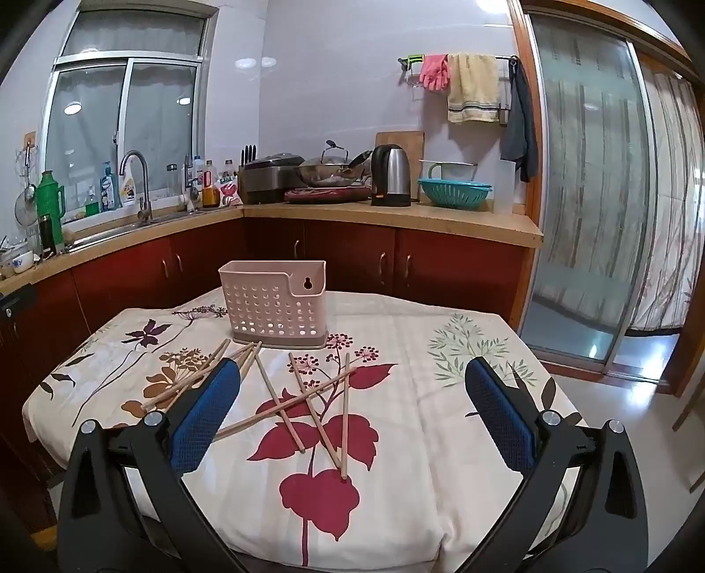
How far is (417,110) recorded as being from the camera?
3.613 feet

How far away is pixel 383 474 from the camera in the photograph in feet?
0.801

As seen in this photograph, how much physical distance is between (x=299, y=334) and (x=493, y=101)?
1.169 metres

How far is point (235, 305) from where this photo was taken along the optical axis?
455mm

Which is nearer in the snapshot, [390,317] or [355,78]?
[390,317]

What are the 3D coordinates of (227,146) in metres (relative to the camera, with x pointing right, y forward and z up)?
(-0.822, 1.472, 0.895)

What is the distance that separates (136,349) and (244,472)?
385 millimetres

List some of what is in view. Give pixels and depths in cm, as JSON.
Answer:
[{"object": "kitchen counter", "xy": [396, 216], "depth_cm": 75.1}]

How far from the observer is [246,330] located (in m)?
0.473

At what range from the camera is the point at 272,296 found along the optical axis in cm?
43.7

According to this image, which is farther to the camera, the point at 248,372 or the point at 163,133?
the point at 163,133

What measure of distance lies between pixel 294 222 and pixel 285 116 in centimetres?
102.9

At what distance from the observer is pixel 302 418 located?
323 millimetres

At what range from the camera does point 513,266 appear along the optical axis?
634 mm

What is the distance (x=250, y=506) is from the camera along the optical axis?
19.5 cm

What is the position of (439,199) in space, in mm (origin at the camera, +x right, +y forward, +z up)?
(331, 974, 328)

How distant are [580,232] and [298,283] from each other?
4.768ft
